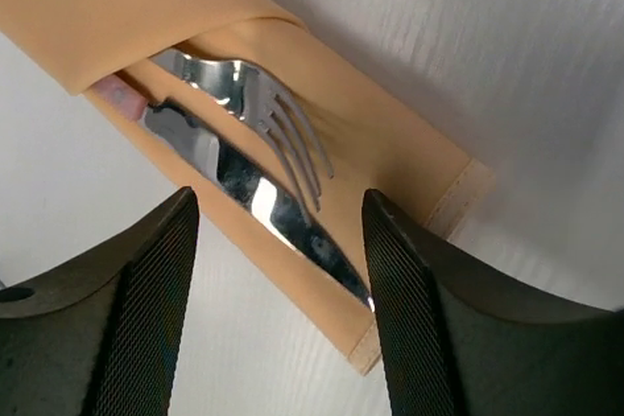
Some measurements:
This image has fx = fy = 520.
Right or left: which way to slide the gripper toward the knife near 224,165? Left.
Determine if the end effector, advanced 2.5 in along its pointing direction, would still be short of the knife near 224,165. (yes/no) No.
